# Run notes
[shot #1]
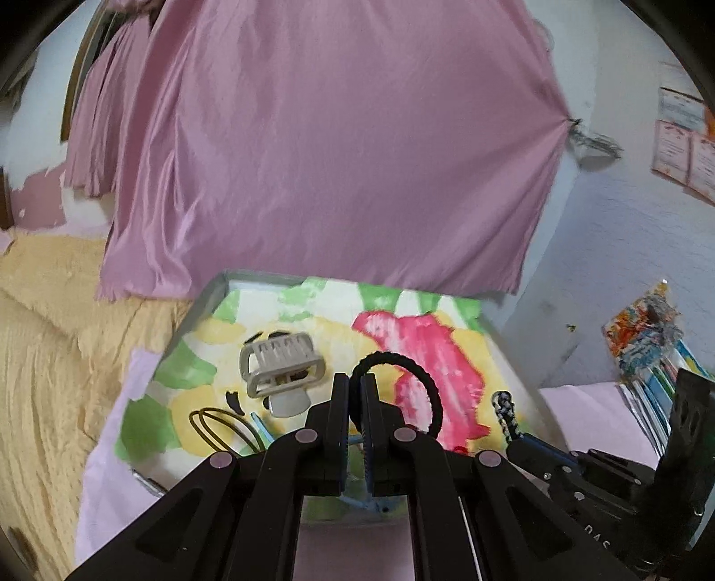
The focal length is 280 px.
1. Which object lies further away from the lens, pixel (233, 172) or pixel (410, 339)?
pixel (233, 172)
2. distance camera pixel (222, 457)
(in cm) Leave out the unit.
6.6
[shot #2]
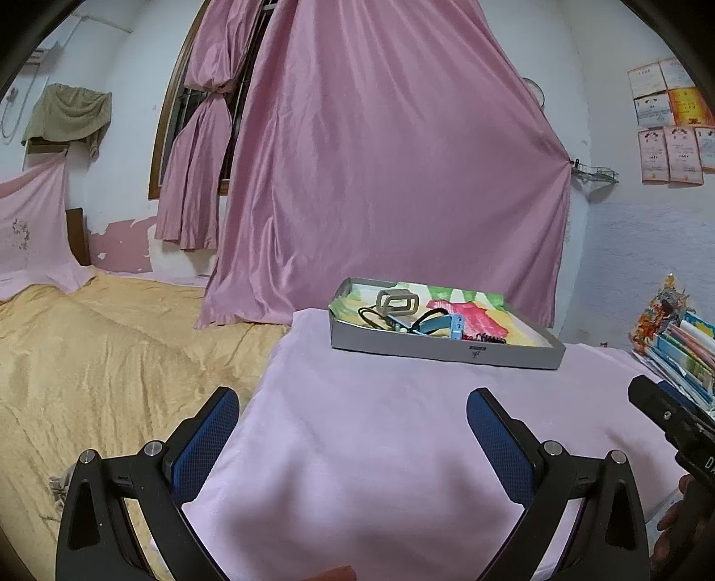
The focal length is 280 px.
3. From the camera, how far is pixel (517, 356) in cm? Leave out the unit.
31.9
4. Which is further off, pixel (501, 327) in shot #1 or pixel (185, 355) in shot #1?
pixel (501, 327) in shot #1
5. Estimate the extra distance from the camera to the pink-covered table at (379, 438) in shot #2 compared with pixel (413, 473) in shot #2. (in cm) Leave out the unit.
3.2
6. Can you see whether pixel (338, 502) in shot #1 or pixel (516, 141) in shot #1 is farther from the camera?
pixel (516, 141) in shot #1
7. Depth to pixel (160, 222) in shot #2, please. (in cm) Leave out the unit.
126.1
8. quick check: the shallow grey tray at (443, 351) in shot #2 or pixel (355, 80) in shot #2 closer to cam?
shallow grey tray at (443, 351) in shot #2
